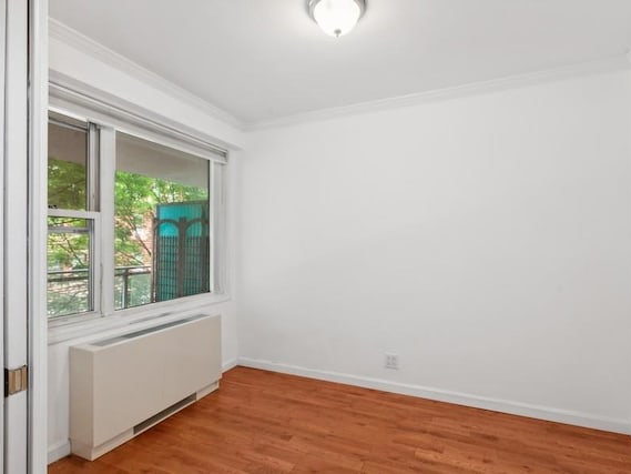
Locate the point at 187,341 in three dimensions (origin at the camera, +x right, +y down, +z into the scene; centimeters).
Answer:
(-102, 83, 280)

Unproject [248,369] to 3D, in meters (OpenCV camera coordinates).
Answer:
(-0.69, 1.37, 3.61)

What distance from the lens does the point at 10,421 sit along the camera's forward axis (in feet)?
2.97

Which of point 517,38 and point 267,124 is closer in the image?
point 517,38

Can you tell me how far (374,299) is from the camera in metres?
3.11

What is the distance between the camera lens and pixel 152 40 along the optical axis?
2189 millimetres

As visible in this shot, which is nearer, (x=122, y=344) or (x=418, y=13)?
(x=418, y=13)

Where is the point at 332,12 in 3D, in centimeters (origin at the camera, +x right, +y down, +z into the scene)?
(9, -115, 178)

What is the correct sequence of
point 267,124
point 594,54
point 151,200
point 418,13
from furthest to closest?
1. point 267,124
2. point 151,200
3. point 594,54
4. point 418,13

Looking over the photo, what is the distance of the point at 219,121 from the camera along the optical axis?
3347mm

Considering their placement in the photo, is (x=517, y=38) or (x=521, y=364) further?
(x=521, y=364)

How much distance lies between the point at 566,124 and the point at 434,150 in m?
0.93

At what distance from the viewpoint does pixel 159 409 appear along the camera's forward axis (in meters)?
2.50

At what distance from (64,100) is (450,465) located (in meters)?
3.25

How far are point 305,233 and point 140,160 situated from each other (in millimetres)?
1554

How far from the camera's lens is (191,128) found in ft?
9.93

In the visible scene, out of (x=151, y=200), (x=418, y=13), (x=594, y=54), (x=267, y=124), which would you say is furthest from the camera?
(x=267, y=124)

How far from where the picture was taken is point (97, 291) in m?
2.49

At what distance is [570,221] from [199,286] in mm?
3229

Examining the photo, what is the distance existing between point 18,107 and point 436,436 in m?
2.72

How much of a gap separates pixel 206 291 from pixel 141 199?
1.15 m

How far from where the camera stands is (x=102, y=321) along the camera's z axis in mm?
2462

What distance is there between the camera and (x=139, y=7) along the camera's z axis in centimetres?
189
